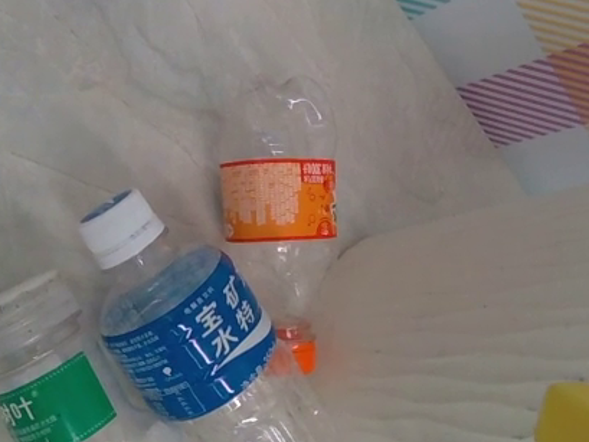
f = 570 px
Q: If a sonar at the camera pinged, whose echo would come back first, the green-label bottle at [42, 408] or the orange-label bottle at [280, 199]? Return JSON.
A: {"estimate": "the green-label bottle"}
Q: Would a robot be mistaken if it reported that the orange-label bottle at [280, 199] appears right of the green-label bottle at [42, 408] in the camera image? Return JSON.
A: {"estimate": "no"}
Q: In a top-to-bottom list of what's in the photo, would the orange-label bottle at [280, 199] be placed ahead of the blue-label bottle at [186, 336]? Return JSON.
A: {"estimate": "yes"}
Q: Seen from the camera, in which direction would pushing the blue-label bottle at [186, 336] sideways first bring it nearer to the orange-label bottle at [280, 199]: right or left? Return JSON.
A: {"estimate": "right"}
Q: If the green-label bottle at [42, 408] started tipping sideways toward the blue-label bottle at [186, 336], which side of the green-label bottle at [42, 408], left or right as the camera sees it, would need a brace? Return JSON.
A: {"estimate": "right"}
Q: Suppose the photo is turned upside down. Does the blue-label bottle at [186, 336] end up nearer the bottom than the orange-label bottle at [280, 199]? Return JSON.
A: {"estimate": "no"}
